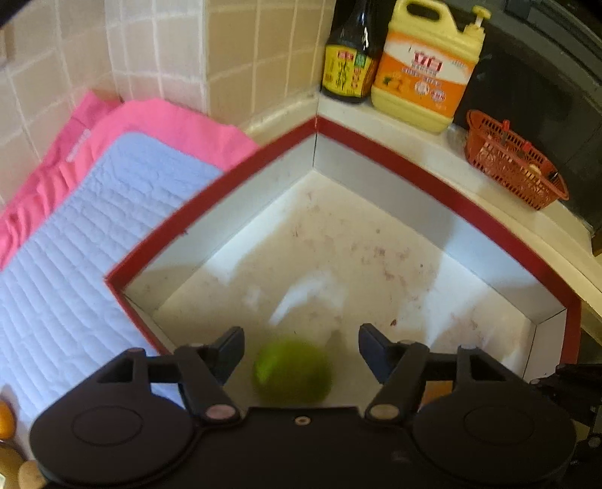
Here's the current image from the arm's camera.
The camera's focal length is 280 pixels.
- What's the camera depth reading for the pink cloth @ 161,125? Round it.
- 9 inches
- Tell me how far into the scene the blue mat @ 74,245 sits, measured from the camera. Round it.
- 8 inches
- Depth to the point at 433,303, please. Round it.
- 8 inches
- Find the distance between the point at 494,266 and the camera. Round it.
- 8 inches
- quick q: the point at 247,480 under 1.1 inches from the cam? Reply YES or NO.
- NO
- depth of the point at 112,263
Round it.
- 8 inches
